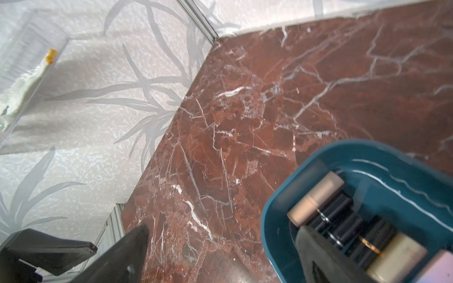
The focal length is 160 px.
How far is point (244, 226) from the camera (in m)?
0.28
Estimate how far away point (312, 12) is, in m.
0.36
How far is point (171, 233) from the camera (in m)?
0.38
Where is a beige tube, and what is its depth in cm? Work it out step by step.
Pixel: (326, 188)
Opposite edges: (292, 222), (338, 176)
Size in the image = √((338 - 292)² + (222 - 176)²) = 65 px
Real size ≈ 8.3 cm
Distance = focal length × real size / size in the image = 160 × 8.3 / 65 = 20.4 cm
